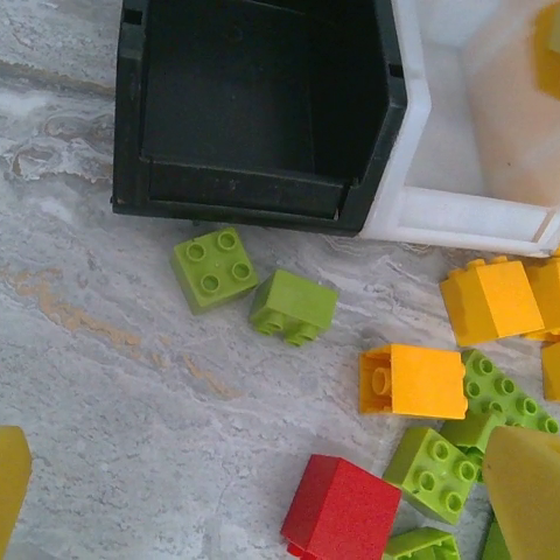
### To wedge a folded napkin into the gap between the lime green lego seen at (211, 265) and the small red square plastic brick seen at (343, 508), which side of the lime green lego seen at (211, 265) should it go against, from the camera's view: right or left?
right

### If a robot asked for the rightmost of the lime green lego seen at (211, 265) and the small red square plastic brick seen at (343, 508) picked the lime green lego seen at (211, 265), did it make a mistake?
yes

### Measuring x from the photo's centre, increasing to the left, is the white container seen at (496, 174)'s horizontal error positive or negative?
negative

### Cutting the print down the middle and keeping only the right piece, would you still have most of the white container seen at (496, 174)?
yes

